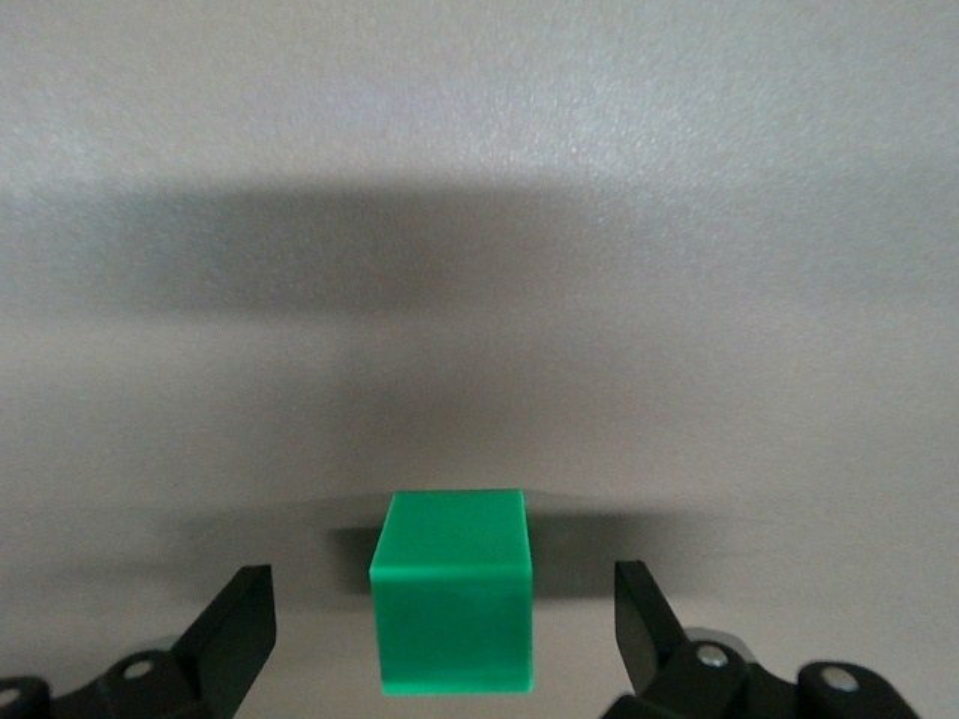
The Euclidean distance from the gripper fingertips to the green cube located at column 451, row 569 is 1.6 inches.
